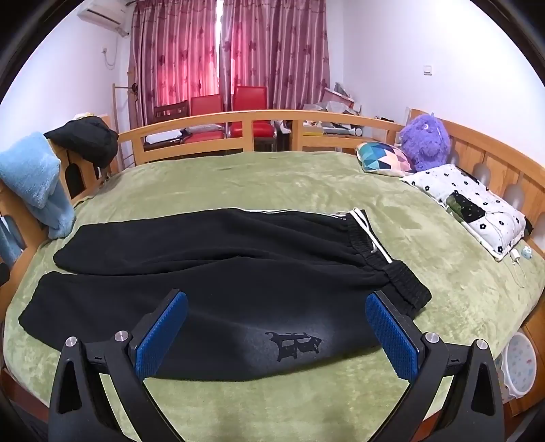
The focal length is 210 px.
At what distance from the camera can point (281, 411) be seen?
0.199 m

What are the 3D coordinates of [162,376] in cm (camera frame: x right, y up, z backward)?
(-16.8, -21.5, -22.1)

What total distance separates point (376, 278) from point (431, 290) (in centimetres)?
15.7

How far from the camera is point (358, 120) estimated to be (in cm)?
106.2

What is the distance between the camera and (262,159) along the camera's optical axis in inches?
39.49

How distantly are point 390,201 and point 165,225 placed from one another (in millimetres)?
761

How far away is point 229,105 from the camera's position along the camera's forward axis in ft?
6.444

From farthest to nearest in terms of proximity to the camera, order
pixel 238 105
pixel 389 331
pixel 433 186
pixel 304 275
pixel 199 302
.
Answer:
pixel 238 105 > pixel 433 186 > pixel 304 275 > pixel 199 302 > pixel 389 331

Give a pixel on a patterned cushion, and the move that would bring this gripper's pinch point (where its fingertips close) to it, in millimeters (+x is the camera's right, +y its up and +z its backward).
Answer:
(385,158), offset (562, 417, -812)

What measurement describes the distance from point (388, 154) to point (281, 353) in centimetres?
109.1

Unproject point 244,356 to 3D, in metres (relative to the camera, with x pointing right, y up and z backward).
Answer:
(-0.044, -0.169, -0.248)

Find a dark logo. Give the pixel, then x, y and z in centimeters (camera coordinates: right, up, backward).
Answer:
(293, 343), at (2.2, -15.2, -25.5)

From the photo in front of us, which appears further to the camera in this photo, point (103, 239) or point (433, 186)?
point (433, 186)

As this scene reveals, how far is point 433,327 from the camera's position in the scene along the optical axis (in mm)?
279

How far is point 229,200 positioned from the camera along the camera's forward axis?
678mm

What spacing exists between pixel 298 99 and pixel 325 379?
8.578ft

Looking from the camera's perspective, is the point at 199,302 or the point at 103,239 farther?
the point at 103,239

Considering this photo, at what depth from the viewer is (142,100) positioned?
1733mm

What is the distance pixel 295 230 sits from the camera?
493 millimetres
